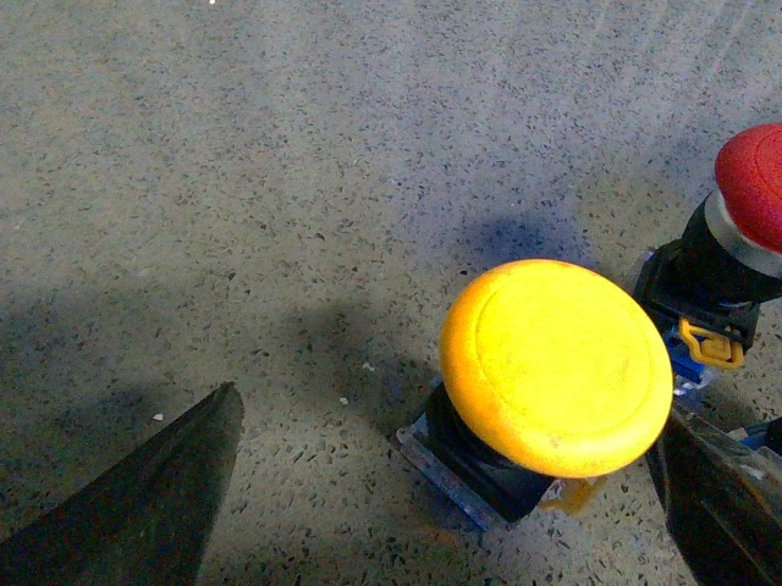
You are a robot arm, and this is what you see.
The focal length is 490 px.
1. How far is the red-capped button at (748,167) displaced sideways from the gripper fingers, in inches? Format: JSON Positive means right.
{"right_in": 2.8}
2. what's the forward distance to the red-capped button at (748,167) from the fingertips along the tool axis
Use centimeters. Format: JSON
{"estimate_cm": 3.0}
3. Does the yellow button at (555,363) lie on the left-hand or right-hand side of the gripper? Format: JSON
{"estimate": "right"}
